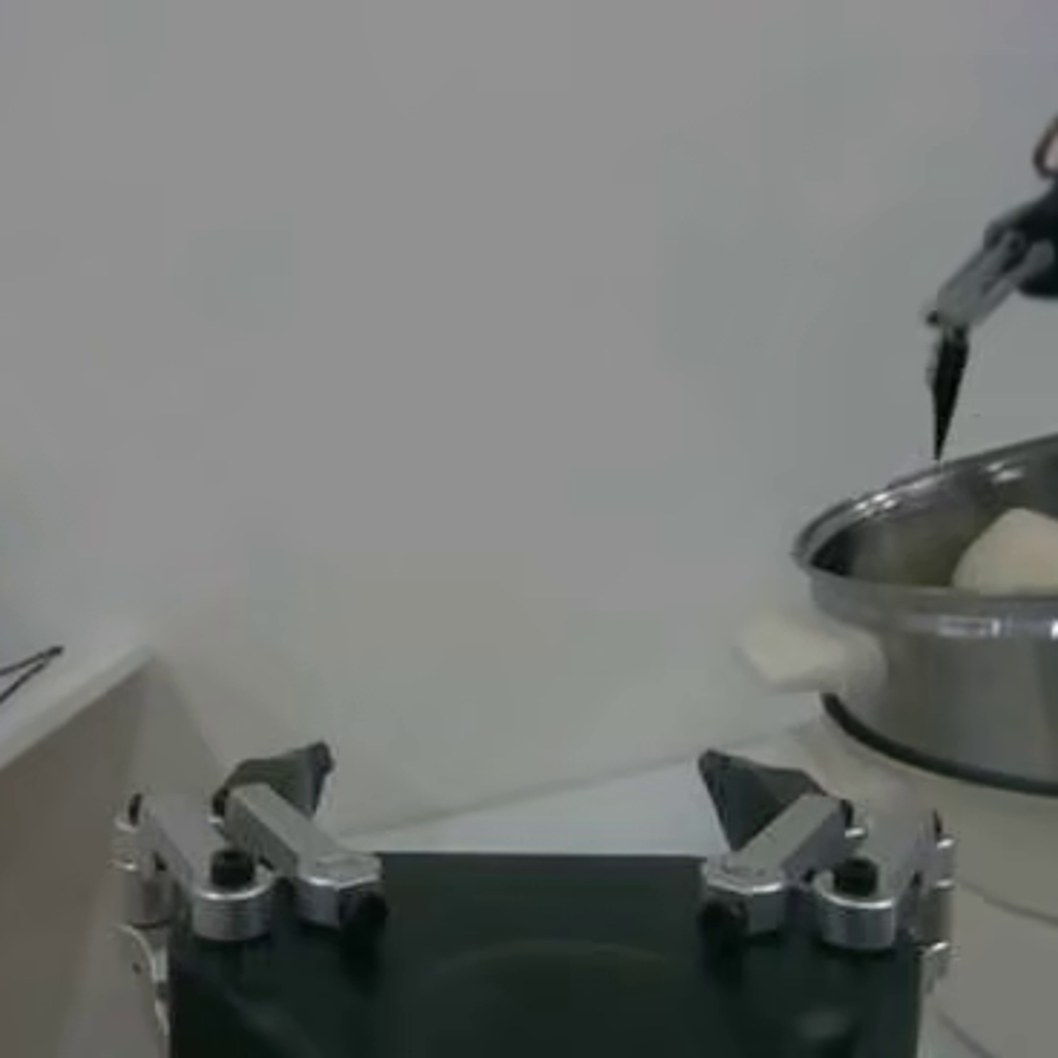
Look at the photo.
Edge to edge, how wide is the handle near (812, 656)?
Answer:
5.5 cm
